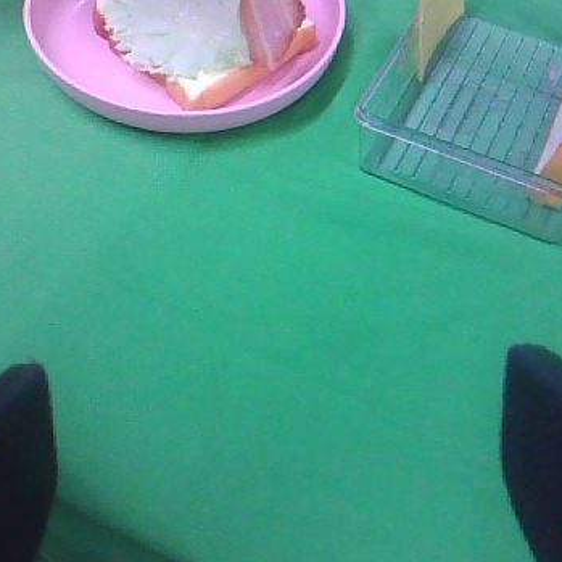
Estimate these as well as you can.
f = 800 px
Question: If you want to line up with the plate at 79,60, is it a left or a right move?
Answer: left

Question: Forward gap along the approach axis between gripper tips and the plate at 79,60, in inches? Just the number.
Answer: 16.2

